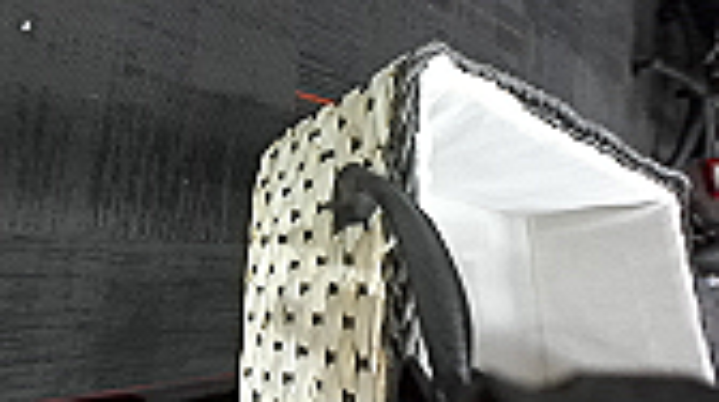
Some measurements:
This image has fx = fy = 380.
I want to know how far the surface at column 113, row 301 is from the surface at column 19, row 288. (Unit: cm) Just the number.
9.3

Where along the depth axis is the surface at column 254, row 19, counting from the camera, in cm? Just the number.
58.4

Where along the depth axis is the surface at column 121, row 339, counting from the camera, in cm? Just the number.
47.9

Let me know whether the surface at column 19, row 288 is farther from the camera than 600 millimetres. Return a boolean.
False

